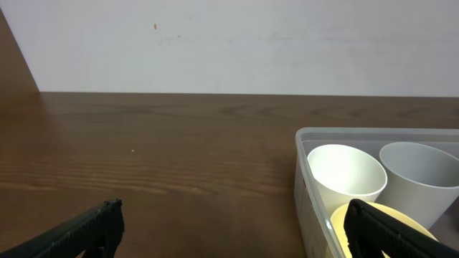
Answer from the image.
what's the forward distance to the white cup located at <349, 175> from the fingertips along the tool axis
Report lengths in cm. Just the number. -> 12.5
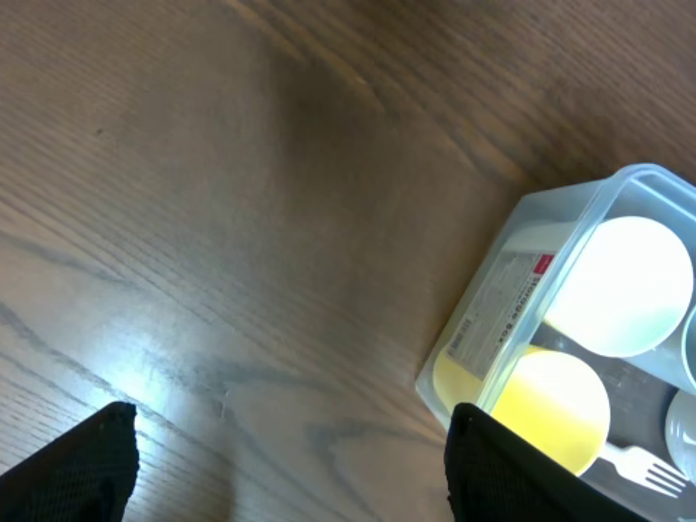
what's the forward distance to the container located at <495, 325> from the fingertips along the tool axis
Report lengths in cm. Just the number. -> 15.1
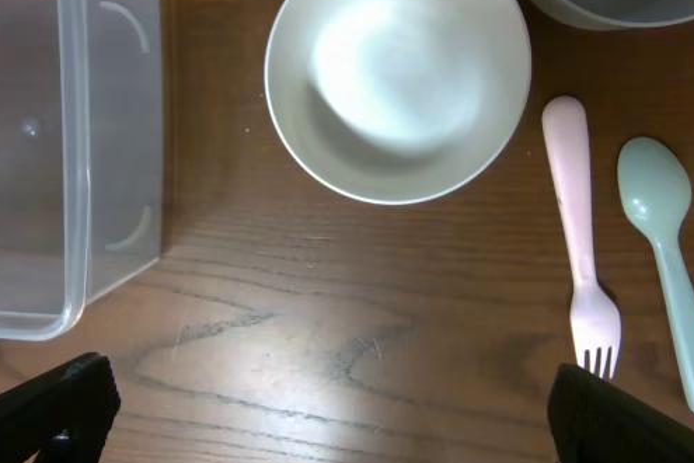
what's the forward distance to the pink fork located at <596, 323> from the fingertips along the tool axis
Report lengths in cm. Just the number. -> 13.5
